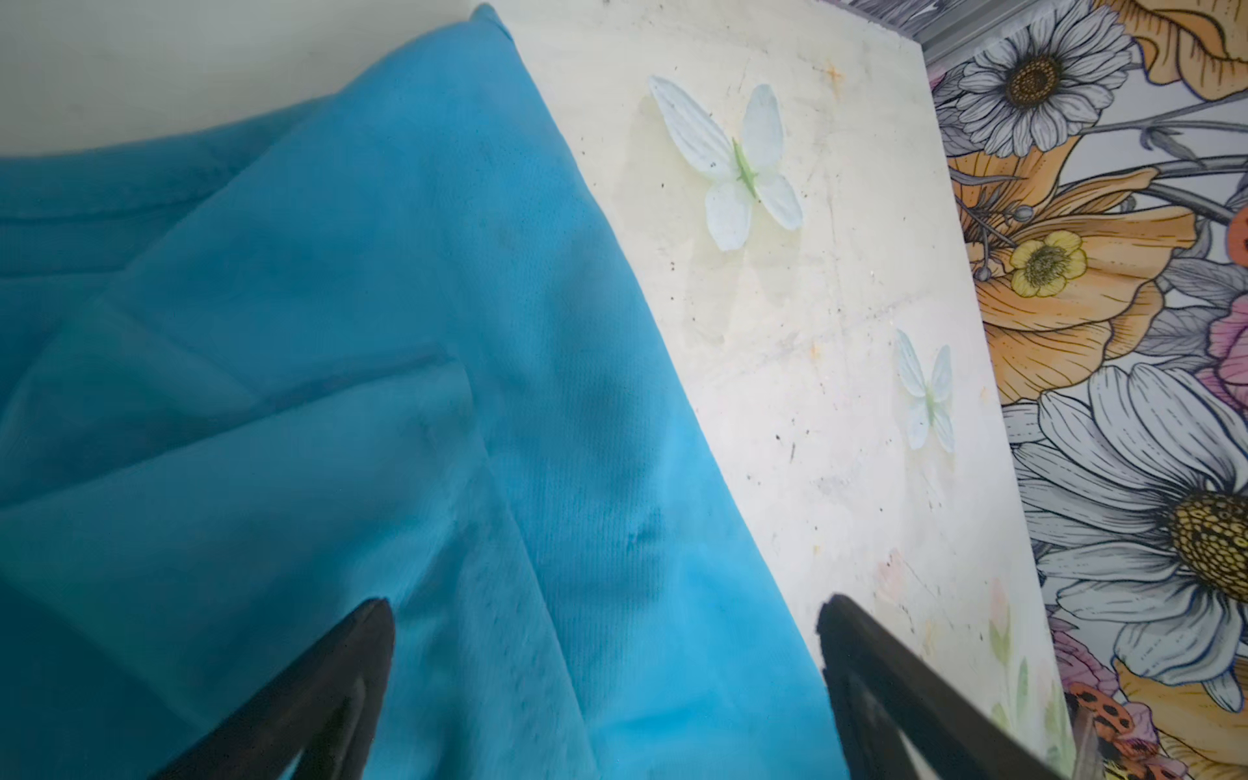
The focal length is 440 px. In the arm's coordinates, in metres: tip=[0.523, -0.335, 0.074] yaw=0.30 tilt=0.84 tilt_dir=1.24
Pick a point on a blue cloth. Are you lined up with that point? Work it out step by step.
Blue cloth: pixel (431, 283)
Going straight down, the gripper lands at: (519, 581)
Offset right in the picture ≈ -0.031 m
Offset up in the picture ≈ 0.082 m
Picture right, in the arm's axes = (cos(yaw), sin(yaw)) = (cos(0.30), sin(0.30)) = (0.955, 0.296)
Picture up, in the arm's axes = (-sin(yaw), cos(yaw)) = (-0.296, 0.955)
Move = offset right × picture right + offset up × picture up = -0.031 × (0.955, 0.296) + 0.082 × (-0.296, 0.955) = (-0.054, 0.069) m
Goal = tip + move = (0.523, -0.335) + (-0.054, 0.069) = (0.469, -0.266) m
Length of the move = √((-0.054)² + 0.069²) = 0.088 m
Lined up (within 0.02 m)? 0.088 ≥ 0.02, so no
